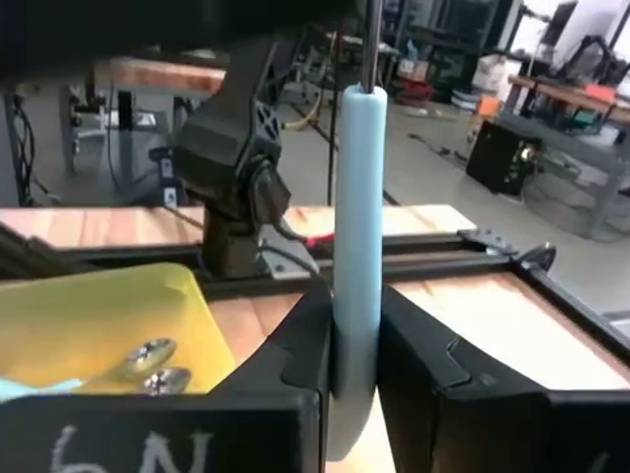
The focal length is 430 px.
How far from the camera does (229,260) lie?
0.392m

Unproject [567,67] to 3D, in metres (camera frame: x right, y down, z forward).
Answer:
(1.962, -1.309, 3.246)

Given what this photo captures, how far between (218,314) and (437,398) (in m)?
0.342

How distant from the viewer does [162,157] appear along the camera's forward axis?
2.145 meters

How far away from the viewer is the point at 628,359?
0.425 m

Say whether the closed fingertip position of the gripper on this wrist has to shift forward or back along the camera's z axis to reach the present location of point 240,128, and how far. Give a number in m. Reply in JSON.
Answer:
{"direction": "forward", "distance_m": 0.229}

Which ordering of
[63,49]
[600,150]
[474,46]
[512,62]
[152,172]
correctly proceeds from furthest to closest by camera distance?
[474,46], [512,62], [600,150], [152,172], [63,49]

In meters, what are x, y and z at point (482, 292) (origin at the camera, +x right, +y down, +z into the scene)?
(0.196, 0.065, 0.497)

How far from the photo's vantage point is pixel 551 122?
10.858ft

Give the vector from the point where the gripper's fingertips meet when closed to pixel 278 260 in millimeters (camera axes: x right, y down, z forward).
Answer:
(-47, 7, 313)

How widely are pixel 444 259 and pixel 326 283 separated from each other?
170 millimetres

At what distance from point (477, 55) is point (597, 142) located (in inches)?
94.86

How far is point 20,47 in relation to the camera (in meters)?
0.073

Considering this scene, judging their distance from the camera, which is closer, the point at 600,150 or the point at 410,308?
the point at 410,308

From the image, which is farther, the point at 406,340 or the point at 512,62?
the point at 512,62

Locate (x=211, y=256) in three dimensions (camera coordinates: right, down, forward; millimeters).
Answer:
(-96, 19, 399)

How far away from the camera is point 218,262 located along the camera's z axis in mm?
397

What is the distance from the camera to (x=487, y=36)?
4.783m

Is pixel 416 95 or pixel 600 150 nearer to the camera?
pixel 600 150

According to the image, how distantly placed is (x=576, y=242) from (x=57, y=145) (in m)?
3.089

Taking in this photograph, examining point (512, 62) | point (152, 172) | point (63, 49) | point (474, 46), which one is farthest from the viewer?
point (474, 46)

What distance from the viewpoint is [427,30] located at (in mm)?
4691

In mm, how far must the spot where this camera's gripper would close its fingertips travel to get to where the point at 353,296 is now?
27

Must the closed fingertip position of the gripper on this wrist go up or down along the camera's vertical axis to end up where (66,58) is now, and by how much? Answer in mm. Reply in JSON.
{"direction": "up", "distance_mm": 49}

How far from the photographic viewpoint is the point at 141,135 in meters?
2.573

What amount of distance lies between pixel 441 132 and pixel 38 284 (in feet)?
15.256

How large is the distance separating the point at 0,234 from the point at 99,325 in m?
0.096
